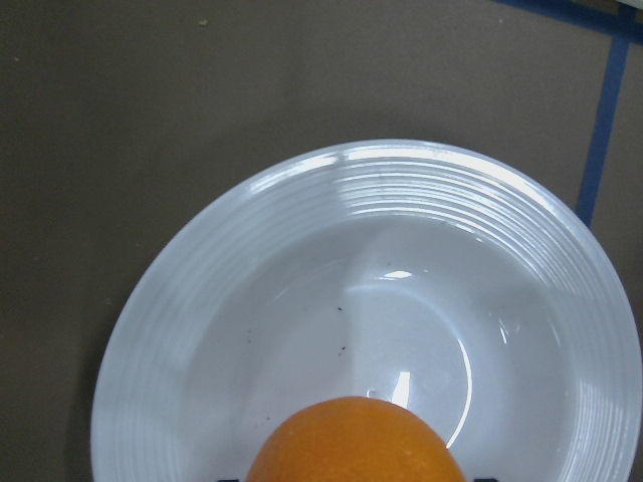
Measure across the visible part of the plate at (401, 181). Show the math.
Real size ≈ 19.8 cm
Edge pixels: (123, 311), (631, 311)
Apparent size = 631 - 123 = 508 px
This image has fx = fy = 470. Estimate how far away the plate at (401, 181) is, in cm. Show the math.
Depth = focal length × real size / apparent size = 470 × 19.8 / 508 = 18.3 cm
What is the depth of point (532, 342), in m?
0.20
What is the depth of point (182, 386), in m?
0.17
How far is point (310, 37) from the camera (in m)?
0.20
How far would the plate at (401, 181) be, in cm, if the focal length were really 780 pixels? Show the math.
Depth = focal length × real size / apparent size = 780 × 19.8 / 508 = 30.4 cm
